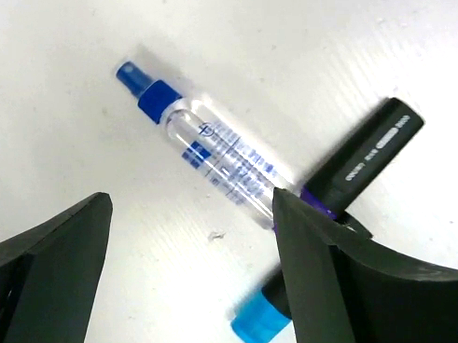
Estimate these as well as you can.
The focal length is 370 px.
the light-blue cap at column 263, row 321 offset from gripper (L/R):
4 cm right.
